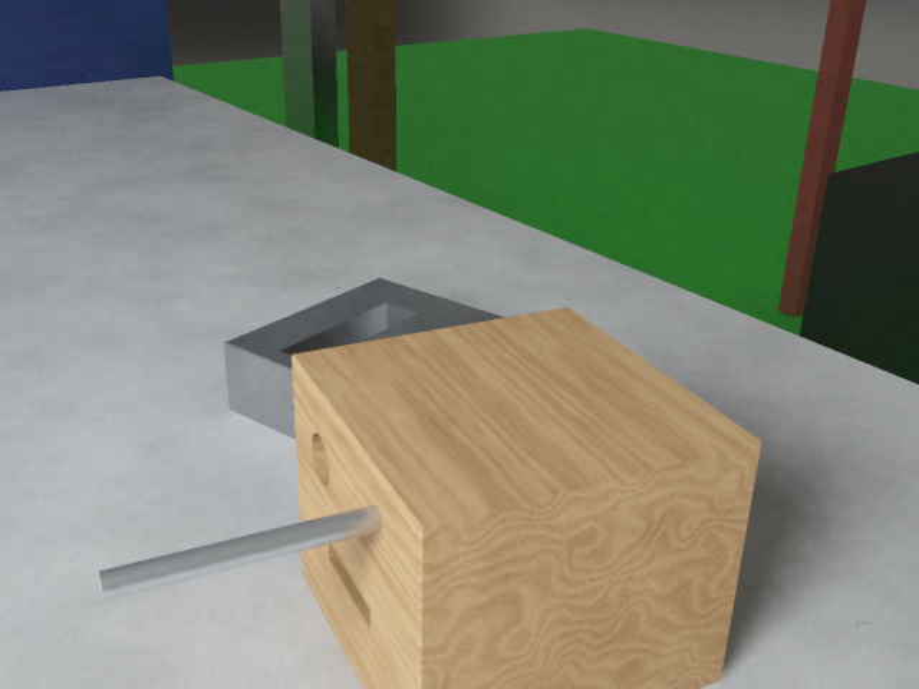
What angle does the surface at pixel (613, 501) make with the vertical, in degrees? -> 0
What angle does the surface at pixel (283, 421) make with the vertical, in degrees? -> 0
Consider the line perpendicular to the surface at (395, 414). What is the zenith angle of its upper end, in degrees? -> 0
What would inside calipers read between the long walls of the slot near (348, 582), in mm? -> 6
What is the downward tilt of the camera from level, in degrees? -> 25
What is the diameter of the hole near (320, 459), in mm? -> 13
